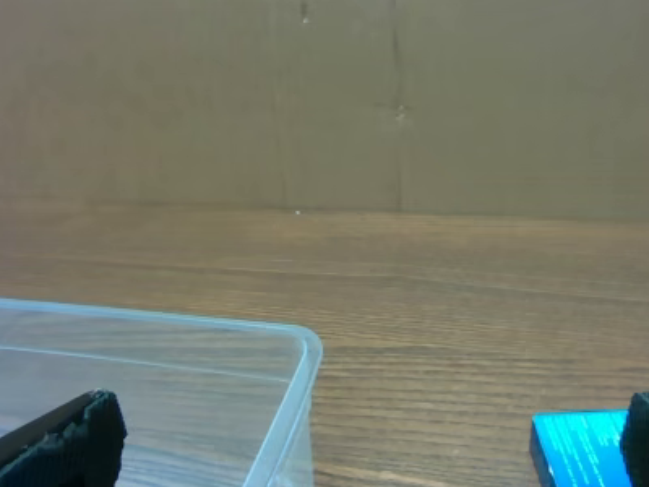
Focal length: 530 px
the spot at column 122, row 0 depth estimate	0.614 metres
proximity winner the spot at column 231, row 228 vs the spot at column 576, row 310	The spot at column 576, row 310
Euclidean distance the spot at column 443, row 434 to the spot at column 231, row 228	0.392 metres
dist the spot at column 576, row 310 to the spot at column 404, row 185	0.259 metres
